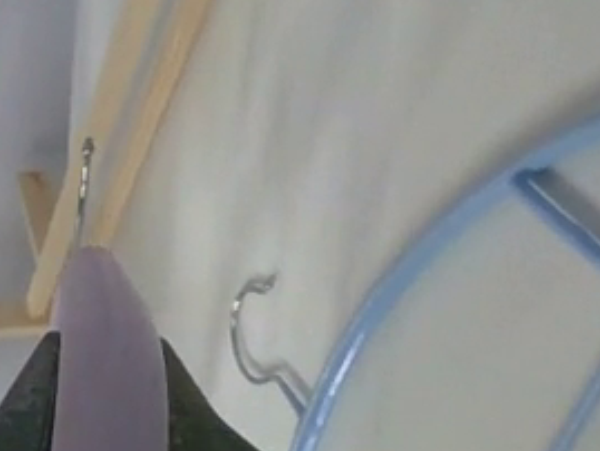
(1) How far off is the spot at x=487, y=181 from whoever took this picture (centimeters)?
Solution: 33.5 centimeters.
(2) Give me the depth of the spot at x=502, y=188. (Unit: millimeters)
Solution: 332 millimeters.
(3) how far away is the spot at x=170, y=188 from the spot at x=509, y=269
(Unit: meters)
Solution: 0.269 meters.
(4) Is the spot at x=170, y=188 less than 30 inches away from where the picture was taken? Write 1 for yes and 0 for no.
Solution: 1
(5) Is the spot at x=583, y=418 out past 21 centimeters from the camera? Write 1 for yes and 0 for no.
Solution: 1
